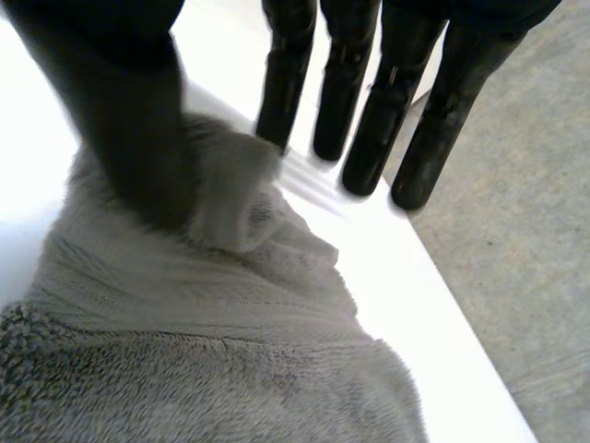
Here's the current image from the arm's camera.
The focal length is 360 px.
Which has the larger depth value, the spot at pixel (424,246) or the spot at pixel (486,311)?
spot at pixel (424,246)

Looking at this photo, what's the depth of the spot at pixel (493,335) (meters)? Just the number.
0.571

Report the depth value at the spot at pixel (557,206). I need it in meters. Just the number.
0.568

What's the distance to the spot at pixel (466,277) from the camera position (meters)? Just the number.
0.627

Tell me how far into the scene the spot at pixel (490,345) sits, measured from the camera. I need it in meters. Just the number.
0.569

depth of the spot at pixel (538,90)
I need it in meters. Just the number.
0.643

